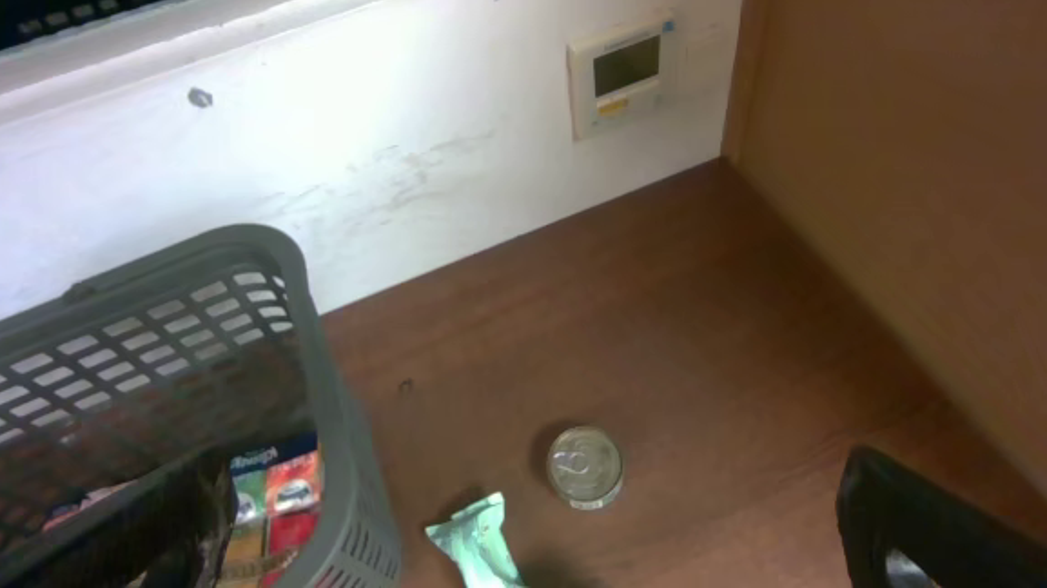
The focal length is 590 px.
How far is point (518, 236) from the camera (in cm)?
80.6
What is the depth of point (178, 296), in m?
0.487
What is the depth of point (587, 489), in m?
0.569
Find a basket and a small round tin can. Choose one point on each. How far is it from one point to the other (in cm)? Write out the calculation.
Basket: pixel (144, 371), depth ≈ 52.5 cm
Small round tin can: pixel (585, 463), depth ≈ 58.2 cm
Difference in the image plane ≈ 41.3 cm
Depth difference = 58.2 − 52.5 = 5.7 cm
Straight-line distance = √(difference in the image plane² + depth difference²) = √(41.3² + 5.7²) = 41.7 cm
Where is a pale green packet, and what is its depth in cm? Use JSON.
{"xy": [467, 536], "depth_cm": 53.5}
